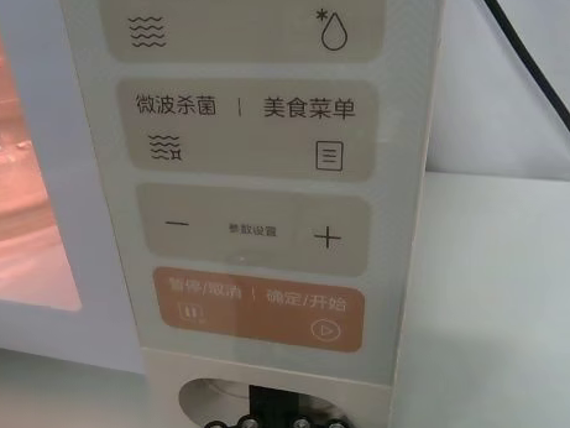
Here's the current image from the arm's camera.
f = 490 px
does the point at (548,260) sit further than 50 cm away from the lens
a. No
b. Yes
a

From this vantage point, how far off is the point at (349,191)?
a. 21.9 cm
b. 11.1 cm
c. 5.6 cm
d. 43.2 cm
b

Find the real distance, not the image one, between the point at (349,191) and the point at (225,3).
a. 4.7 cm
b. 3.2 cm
a

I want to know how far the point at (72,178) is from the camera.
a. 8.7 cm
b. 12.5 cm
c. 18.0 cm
b

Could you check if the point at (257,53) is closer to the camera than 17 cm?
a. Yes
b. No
a

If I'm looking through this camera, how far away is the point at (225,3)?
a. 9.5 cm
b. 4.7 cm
a

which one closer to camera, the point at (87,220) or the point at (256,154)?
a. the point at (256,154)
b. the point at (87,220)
a

